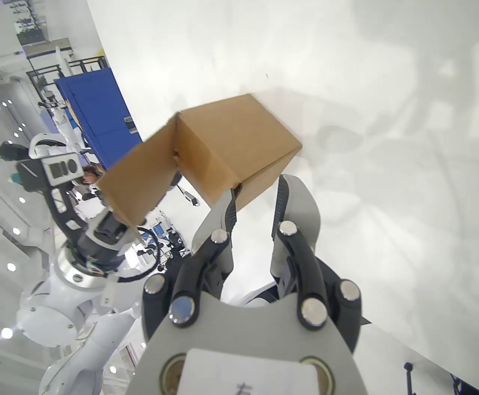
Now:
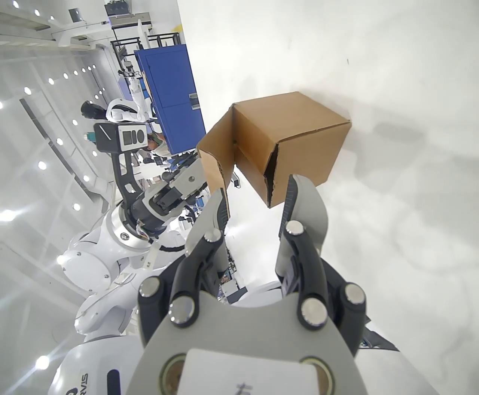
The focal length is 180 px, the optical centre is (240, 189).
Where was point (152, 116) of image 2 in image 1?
[85, 146]
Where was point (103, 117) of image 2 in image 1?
[26, 157]
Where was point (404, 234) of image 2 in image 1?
[343, 216]
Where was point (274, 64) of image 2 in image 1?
[200, 81]
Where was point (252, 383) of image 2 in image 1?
on the gripper
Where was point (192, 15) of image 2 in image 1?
[111, 39]
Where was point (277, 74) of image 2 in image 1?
[204, 90]
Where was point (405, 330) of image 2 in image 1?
[369, 301]
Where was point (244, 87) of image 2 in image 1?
[176, 105]
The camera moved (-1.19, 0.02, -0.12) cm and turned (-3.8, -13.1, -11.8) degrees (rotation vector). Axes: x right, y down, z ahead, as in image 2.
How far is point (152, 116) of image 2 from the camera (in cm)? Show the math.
Match in image 1: (85, 146)
Lens distortion: too large to triangulate
Depth by eye ≈ 187.6 cm
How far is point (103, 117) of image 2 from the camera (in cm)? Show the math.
Match in image 1: (26, 157)
Lens distortion: too large to triangulate
Depth by eye ≈ 167.2 cm
